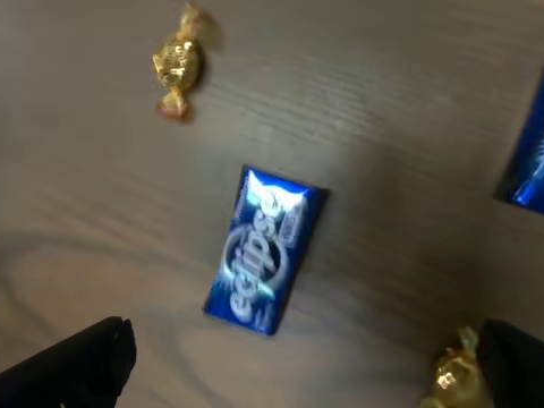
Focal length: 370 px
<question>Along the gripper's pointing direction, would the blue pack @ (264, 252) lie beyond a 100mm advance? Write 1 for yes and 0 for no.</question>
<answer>0</answer>
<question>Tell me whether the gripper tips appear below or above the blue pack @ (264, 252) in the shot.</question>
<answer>The gripper tips appear below the blue pack @ (264, 252) in the shot.</answer>
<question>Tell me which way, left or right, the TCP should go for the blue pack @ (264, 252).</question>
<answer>The blue pack @ (264, 252)? left.</answer>
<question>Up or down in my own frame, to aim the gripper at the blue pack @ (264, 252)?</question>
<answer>Go down.</answer>
